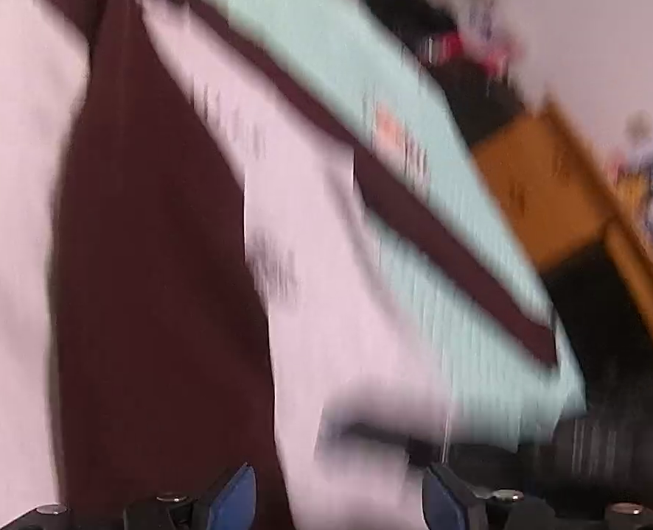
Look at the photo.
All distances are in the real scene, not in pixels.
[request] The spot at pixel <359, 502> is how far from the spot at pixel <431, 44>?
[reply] ~168 cm
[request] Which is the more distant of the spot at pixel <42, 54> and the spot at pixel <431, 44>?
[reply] The spot at pixel <431, 44>
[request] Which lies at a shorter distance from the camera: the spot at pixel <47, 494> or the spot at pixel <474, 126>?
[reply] The spot at pixel <47, 494>
